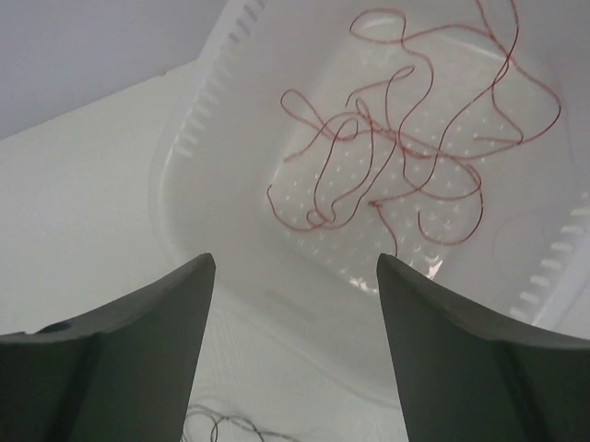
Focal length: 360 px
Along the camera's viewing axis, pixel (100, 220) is 46.9 cm out.
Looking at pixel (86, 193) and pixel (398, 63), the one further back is pixel (86, 193).
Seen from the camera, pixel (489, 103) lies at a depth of 34.4 cm.
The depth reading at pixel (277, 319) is 26.0 cm.
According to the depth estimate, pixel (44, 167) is 50.1 cm from the camera.
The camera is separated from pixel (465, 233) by 34.7 cm.
